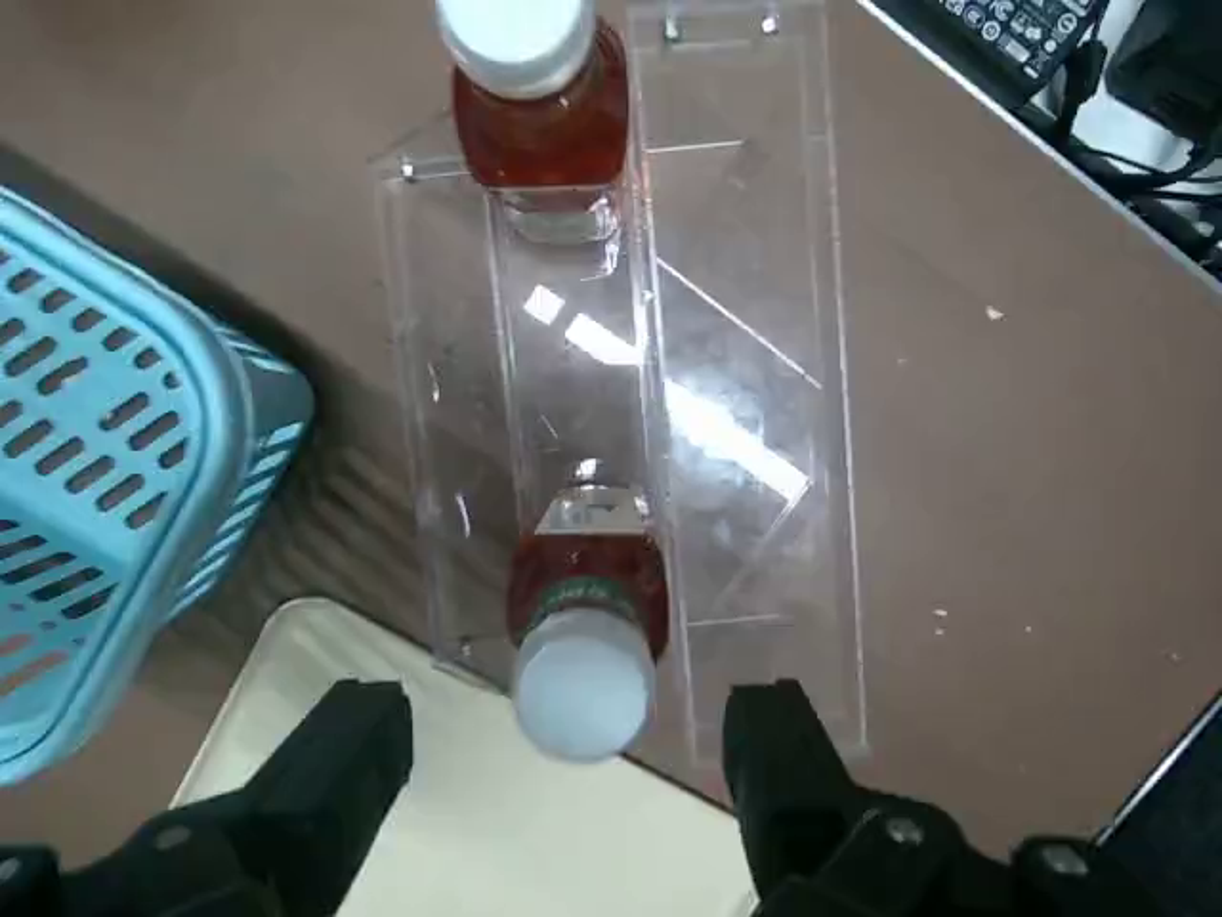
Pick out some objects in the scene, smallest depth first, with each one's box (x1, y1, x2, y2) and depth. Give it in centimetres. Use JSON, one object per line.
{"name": "bottle with white cap", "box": [435, 0, 630, 245], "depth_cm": 22.4}
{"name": "bottle with white cap", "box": [508, 480, 668, 762], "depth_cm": 22.9}
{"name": "light blue plastic basket", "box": [0, 189, 313, 783], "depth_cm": 47.0}
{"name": "cream plastic tray", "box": [176, 598, 754, 917], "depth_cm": 50.4}

